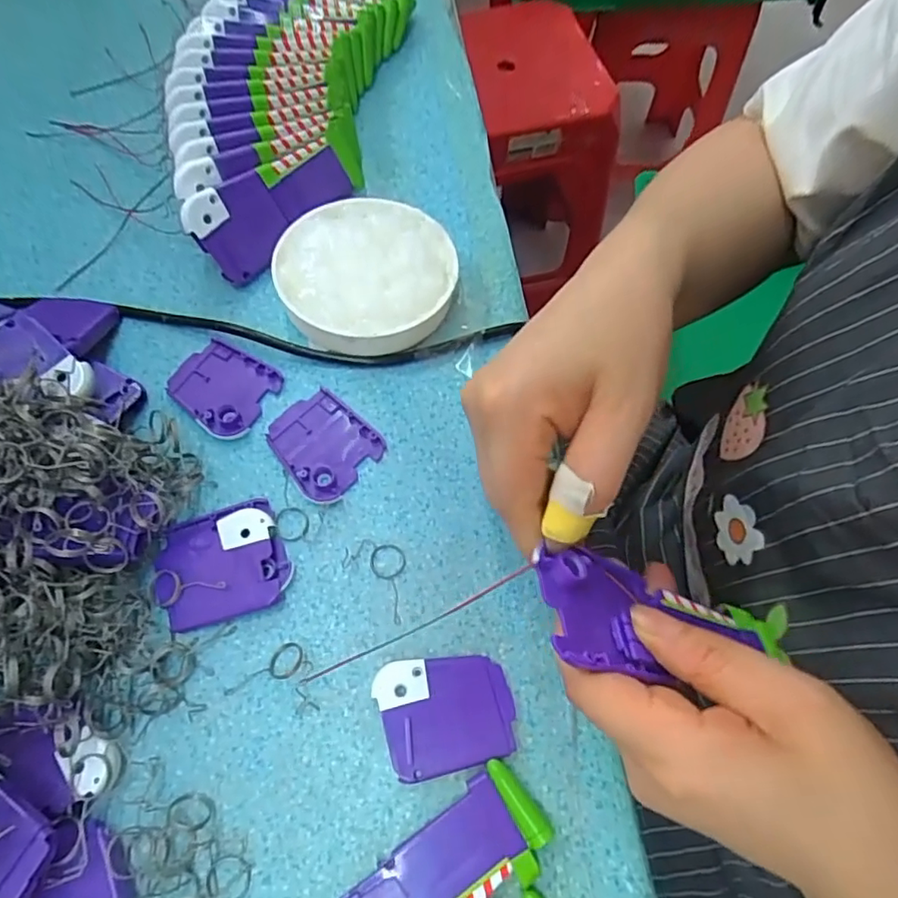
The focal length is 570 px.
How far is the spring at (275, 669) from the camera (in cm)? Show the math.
Opposite edges: (224, 694), (305, 651)
True size ≈ 4.4 cm
Size in the image = √((305 - 224)² + (694 - 651)²) = 92 px
Depth = focal length × true size / size in the image = 570 × 4.4 / 92 = 27.3 cm
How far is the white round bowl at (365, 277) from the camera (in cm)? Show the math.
Opposite edges: (271, 276), (459, 276)
True size ≈ 11.5 cm
Size in the image = 459 - 271 = 188 px
Depth = focal length × true size / size in the image = 570 × 11.5 / 188 = 34.9 cm
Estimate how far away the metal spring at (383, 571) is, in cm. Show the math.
Opposite edges: (343, 559), (401, 622)
True size ≈ 4.4 cm
Size in the image = √((401 - 343)² + (622 - 559)²) = 86 px
Depth = focal length × true size / size in the image = 570 × 4.4 / 86 = 29.2 cm
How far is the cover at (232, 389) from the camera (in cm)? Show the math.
Opposite edges: (187, 359), (259, 417)
True size ≈ 5.4 cm
Size in the image = √((259 - 187)² + (417 - 359)²) = 92 px
Depth = focal length × true size / size in the image = 570 × 5.4 / 92 = 33.5 cm
